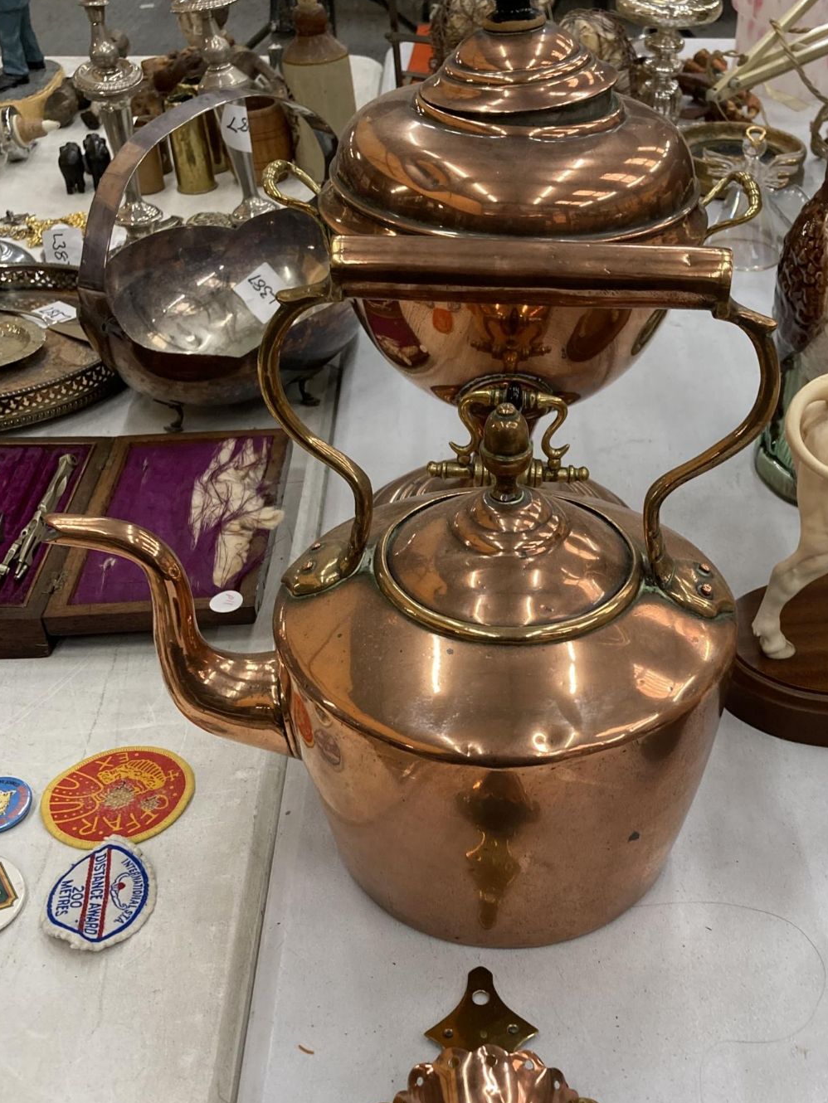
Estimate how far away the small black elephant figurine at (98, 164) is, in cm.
181.0
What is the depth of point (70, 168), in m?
1.793
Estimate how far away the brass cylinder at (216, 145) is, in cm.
183.7
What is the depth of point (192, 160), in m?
1.809
